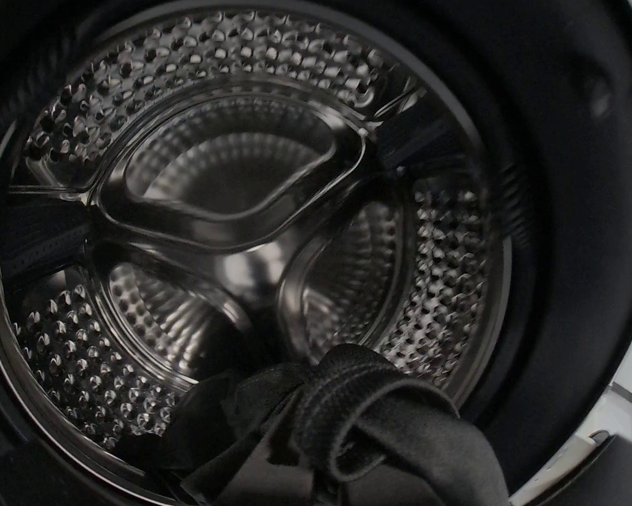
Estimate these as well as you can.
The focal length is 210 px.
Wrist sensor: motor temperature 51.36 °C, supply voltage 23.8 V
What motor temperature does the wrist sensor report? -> 51.36 °C
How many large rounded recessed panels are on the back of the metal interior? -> There are three large recessed panels.
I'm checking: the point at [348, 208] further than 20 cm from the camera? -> Yep
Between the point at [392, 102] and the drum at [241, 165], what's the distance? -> 23.8 cm
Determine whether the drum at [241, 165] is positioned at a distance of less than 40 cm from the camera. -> Yep
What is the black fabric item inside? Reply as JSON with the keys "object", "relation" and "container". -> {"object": "black fabric item", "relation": "in", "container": "washing machine drum"}
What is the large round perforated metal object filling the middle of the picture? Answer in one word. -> Drum
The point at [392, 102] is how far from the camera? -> 27.1 cm
